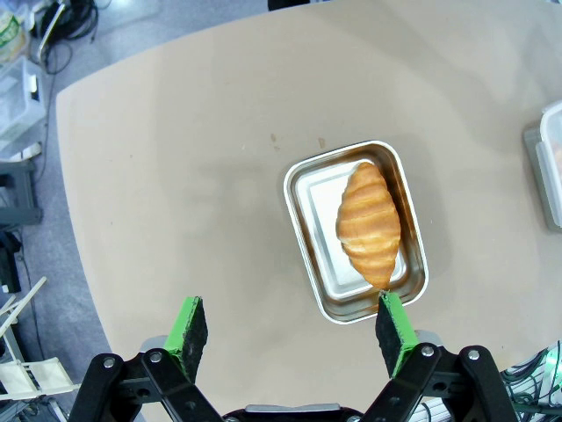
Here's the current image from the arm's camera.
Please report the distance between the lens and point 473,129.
Close to 14.0 inches.
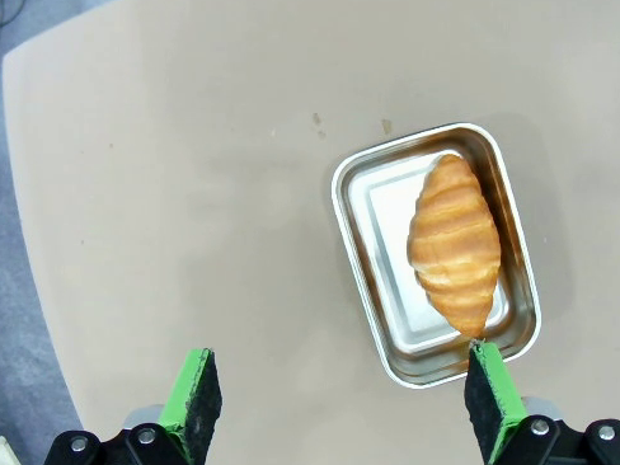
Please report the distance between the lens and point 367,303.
Close to 13.0 inches.
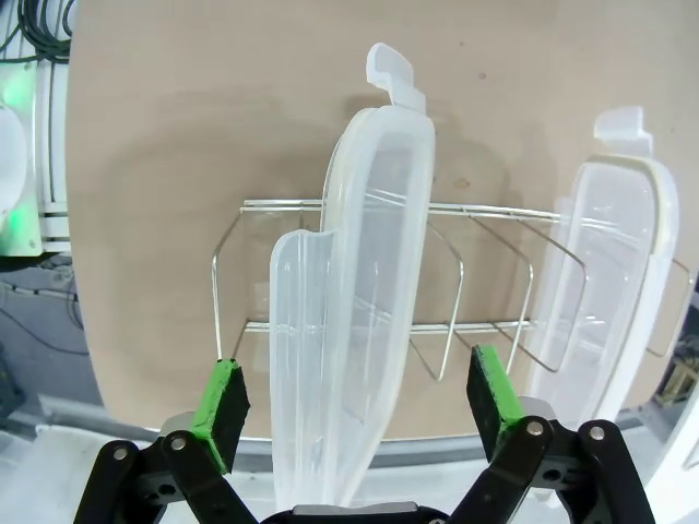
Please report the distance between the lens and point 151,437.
Close to 53.2 inches.
